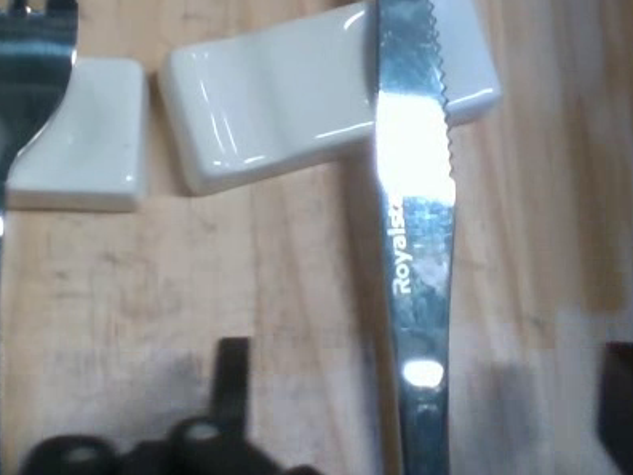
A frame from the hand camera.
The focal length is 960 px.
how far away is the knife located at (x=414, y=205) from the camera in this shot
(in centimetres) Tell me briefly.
The knife located at (x=414, y=205) sits 22.7 centimetres from the camera.
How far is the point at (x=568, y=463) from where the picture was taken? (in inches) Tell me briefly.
The depth of the point at (x=568, y=463) is 9.1 inches.
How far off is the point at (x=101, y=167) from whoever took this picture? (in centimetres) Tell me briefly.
The point at (x=101, y=167) has a depth from the camera of 21.1 centimetres.
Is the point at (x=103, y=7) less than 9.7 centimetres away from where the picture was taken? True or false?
false
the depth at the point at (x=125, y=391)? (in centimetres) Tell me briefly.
The estimated depth of the point at (x=125, y=391) from the camera is 21.6 centimetres.
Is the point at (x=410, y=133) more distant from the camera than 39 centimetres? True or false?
false
